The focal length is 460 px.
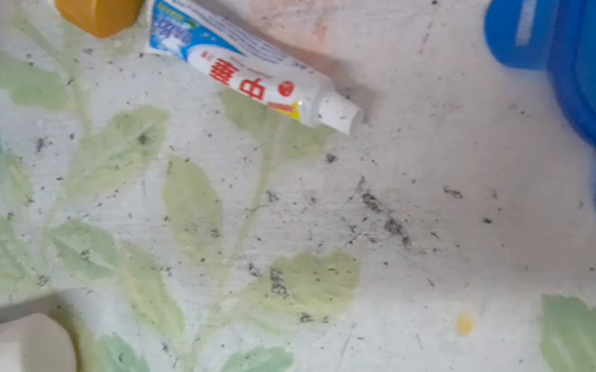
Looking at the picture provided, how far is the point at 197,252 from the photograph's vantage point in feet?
0.69

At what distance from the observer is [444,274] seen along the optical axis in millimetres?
169

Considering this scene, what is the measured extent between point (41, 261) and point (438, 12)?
203mm

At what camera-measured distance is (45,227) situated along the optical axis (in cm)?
24.3

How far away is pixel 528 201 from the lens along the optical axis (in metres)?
0.16

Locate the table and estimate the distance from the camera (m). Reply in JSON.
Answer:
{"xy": [346, 262], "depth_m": 0.185}

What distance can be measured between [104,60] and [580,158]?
0.668 feet

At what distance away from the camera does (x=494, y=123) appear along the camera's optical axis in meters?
0.16

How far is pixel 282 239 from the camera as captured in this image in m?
0.20

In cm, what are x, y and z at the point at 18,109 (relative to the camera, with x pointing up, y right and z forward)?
(3.0, -11.9, 25.0)

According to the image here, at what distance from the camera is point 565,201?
15.2 cm

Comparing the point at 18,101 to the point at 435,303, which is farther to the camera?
the point at 18,101

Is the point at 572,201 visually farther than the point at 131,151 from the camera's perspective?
No

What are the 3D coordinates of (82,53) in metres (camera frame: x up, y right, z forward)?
(0.052, -0.088, 0.237)

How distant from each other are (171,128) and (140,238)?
0.153ft

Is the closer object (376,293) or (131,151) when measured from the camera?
(376,293)

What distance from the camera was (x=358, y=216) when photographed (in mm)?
184
